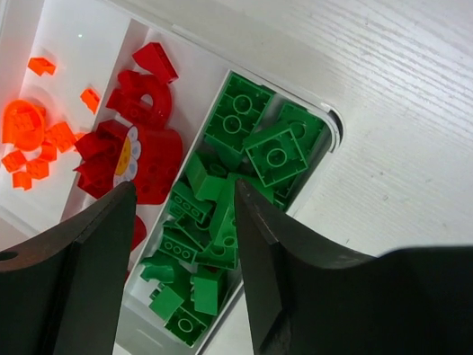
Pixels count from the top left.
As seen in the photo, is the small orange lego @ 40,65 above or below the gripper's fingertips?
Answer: The small orange lego @ 40,65 appears above the gripper's fingertips in the photo.
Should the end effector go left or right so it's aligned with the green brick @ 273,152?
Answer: Going by the photo, right.
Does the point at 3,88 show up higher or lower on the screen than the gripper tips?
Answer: The point at 3,88 is higher in the picture.
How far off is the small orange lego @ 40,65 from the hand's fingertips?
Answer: Something like 21.8 centimeters.
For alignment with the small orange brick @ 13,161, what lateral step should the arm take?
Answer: I'd say 17.1 centimeters to the left.
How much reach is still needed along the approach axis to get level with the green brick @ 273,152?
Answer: 6.5 centimeters forward.
